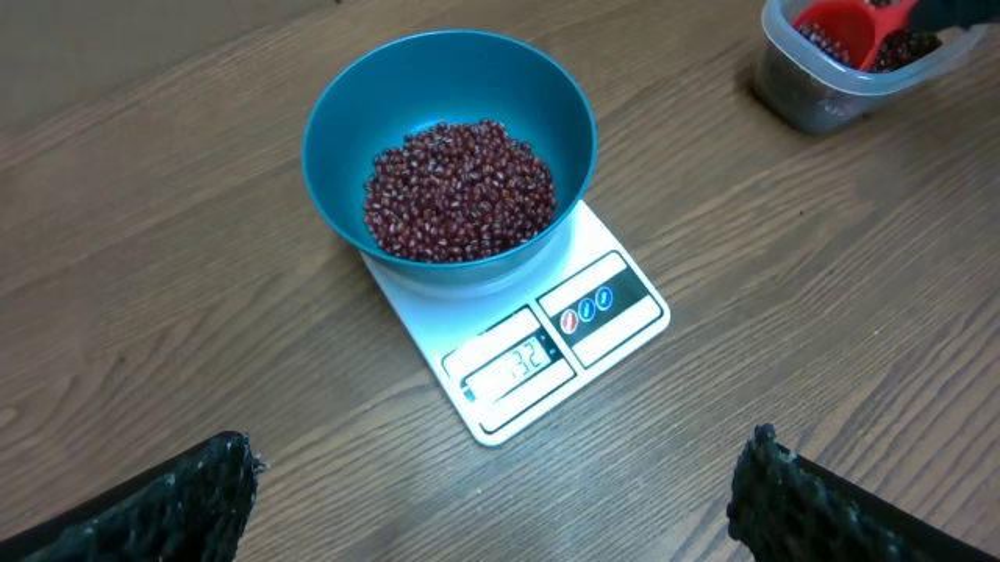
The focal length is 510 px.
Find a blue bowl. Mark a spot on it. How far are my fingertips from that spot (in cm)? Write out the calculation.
Where the fingertips would meet: pixel (496, 461), depth: about 9.5 cm
Blue bowl: pixel (453, 75), depth: about 34.4 cm
Ahead = object depth - fingertip depth = 34.4 - 9.5 = 24.9 cm
Right of the fingertips: about -3.1 cm
Down from the fingertips: about -17.4 cm
Straight-line distance = sqrt(ahead^2 + right^2 + down^2) = sqrt(24.9^2 + (-3.1)^2 + (-17.4)^2) = 30.5 cm
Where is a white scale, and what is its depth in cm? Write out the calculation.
Pixel: (522, 334)
Edges: (425, 355), (613, 234)
Apparent span = sqrt((613 - 425)^2 + (355 - 234)^2) = 224 px
Actual span: about 15.2 cm
Depth = focal length * actual span / apparent span = 510 * 15.2 / 224 = 34.6 cm
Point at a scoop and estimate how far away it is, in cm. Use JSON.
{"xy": [855, 24], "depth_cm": 36.1}
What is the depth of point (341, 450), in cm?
31.8
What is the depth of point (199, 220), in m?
0.390
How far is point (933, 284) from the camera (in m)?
0.359
